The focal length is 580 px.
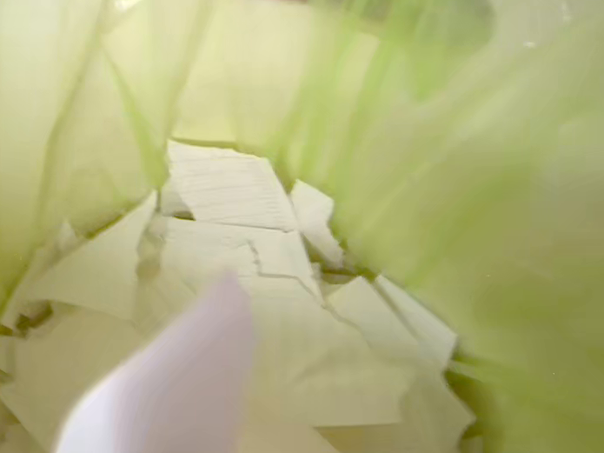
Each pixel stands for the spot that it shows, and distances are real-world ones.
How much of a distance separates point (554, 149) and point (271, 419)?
142 millimetres

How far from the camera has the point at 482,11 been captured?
0.188 metres

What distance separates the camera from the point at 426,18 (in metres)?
0.198

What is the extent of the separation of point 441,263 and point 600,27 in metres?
0.115

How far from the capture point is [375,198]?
272mm

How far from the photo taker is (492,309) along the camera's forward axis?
0.247 meters

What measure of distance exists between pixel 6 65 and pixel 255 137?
11.6cm

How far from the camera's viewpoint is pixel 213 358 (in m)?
0.100

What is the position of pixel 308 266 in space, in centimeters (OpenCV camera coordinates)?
(0.0, 1.8, 30.2)

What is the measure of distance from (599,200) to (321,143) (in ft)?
0.354

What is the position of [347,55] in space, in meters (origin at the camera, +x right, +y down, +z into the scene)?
(0.014, -0.058, 0.222)

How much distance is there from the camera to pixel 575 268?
197mm

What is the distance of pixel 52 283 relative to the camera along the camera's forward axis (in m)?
0.277

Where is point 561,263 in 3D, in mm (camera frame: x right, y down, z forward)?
(71, 10, 201)

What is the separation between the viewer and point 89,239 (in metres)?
0.297

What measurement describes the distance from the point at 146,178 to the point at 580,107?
7.35 inches

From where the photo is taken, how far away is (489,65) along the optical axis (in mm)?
197

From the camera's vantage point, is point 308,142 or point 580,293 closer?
point 580,293

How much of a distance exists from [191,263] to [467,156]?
0.459ft
